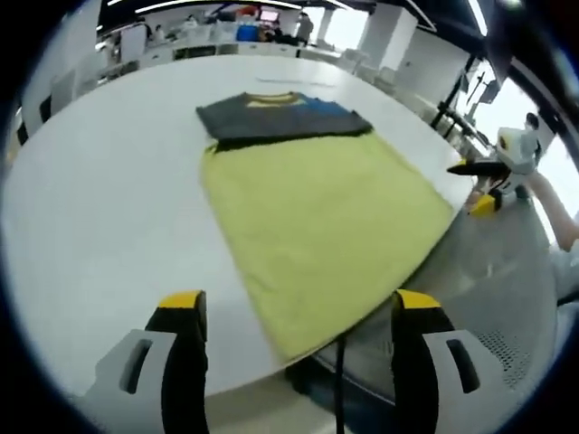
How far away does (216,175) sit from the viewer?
199 mm

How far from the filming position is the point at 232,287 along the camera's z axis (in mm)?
137

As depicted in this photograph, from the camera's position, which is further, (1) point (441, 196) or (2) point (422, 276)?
(1) point (441, 196)

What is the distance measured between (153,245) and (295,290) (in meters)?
0.13

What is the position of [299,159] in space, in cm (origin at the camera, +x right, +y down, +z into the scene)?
(0.3, -7.0, 25.0)

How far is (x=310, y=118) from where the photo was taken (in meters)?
0.33

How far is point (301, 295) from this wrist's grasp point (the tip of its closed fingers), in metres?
0.03

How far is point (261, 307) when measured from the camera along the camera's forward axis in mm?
132

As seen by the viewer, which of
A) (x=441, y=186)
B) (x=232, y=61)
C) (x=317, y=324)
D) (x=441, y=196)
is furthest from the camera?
(x=232, y=61)

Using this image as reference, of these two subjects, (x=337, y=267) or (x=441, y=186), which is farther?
(x=441, y=186)

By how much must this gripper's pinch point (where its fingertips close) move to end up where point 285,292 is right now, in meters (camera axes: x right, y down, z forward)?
(-0.007, 0.014, 0.020)

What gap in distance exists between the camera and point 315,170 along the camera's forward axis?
0.24 metres

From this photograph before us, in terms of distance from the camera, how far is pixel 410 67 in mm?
3135

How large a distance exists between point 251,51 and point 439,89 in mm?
4202

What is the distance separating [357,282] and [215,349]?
0.441ft

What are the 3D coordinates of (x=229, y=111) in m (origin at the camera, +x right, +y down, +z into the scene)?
(-0.121, -0.178, 0.292)

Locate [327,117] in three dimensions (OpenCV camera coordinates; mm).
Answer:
(60, -194, 355)

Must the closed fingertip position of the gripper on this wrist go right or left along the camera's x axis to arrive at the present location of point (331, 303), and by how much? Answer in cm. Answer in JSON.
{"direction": "right", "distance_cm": 3.1}

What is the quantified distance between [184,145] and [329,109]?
0.32 meters

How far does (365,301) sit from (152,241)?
0.667 ft

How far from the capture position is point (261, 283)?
0.471ft

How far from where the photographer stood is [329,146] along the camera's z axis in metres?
0.29

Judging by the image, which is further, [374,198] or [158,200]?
[374,198]

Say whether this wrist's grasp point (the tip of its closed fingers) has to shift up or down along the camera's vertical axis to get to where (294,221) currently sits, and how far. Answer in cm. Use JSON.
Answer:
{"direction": "up", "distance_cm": 4.1}

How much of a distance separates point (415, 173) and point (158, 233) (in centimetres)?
41.6

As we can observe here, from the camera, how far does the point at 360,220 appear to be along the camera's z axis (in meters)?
0.21

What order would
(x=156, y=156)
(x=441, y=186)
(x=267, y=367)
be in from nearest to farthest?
(x=267, y=367) < (x=156, y=156) < (x=441, y=186)
